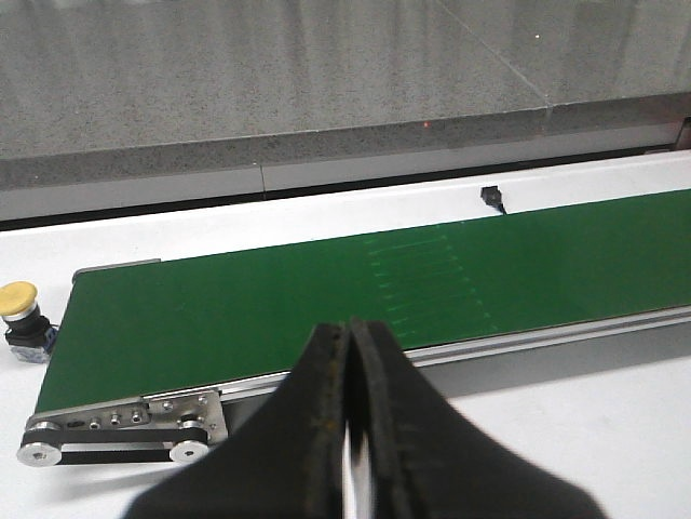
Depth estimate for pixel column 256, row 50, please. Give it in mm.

861

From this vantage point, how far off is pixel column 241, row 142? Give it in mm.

632

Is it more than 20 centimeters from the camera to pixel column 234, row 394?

Yes.

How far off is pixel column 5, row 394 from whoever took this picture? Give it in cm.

47.2

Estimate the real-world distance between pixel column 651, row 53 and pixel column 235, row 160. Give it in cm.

64.1

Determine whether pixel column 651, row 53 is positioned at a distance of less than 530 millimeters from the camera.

No.

